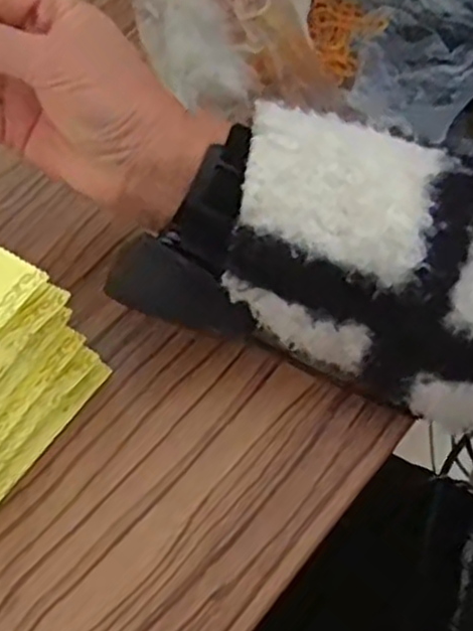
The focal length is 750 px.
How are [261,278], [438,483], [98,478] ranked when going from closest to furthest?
[261,278] → [98,478] → [438,483]

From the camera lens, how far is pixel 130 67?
1.088 feet

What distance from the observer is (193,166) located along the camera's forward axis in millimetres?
334

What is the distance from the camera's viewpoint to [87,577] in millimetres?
340

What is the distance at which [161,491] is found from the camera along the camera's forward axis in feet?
1.167

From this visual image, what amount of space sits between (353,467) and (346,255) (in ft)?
0.354

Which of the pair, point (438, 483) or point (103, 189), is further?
point (438, 483)

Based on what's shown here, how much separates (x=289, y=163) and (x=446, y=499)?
0.914 ft

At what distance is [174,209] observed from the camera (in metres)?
0.340

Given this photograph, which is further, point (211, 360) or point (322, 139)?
point (211, 360)

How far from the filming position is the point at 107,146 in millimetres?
325

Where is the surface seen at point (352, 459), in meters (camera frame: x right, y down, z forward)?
(0.056, 0.069, 0.364)

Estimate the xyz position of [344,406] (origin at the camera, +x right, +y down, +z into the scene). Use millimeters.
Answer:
(53, 44, 372)

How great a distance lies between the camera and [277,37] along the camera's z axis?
361 millimetres

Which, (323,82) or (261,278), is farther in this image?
(323,82)

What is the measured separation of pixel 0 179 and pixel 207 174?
0.521 feet

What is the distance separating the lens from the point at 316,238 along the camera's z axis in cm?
31.7

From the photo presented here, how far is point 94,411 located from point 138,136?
139 millimetres

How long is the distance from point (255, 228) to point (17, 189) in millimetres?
186

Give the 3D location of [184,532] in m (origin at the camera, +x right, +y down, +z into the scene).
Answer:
(-0.024, 0.099, 0.349)

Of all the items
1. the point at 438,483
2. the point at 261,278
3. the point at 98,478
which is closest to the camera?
the point at 261,278

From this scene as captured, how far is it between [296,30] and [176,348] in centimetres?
16.7

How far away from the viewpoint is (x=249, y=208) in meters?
0.310
